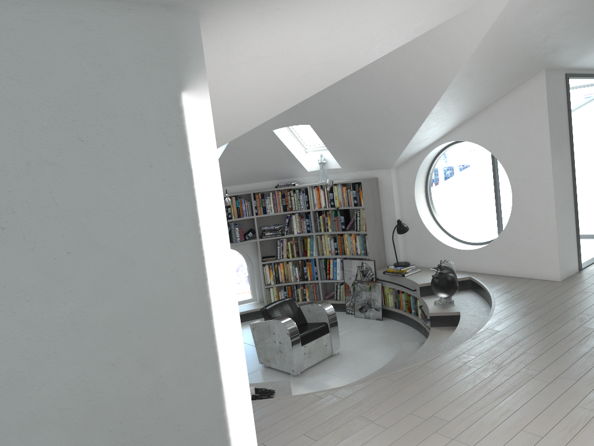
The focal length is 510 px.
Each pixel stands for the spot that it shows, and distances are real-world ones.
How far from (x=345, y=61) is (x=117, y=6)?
1837 mm

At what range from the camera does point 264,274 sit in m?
8.30

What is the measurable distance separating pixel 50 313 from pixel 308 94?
2569 millimetres

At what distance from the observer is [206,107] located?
2.63 m

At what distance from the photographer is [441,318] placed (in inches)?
236

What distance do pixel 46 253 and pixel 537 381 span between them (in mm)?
3379

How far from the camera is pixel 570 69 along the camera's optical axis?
20.4 ft

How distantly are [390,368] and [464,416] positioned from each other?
1.70m

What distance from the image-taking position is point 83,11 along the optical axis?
2243 millimetres

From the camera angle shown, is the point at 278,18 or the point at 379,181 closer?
the point at 278,18

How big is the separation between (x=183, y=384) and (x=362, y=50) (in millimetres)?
2530

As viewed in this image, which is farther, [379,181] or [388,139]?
[379,181]

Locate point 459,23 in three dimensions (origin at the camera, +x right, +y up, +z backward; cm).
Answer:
(134, 151, -423)

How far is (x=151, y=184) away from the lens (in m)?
2.44

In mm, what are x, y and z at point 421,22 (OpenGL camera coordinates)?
(880, 1304, -3637)

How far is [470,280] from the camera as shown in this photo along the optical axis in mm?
6702

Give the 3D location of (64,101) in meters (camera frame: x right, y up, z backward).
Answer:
(-0.99, 0.45, -2.19)

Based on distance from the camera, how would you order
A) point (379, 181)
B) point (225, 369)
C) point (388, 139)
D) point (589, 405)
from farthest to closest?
point (379, 181) > point (388, 139) > point (589, 405) > point (225, 369)

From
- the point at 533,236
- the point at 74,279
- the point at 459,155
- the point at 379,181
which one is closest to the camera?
the point at 74,279

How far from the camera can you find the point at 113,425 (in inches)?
91.5

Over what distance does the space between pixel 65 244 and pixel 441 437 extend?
2.47 m

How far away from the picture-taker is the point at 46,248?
2.15m
